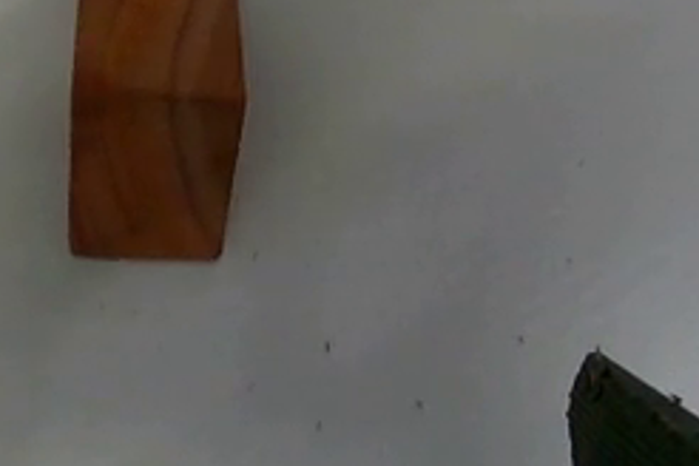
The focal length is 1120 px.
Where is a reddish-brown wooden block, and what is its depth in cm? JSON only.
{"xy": [160, 55], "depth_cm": 19.5}
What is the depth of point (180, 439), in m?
0.222
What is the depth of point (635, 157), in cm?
23.5
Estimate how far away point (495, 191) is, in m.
0.230
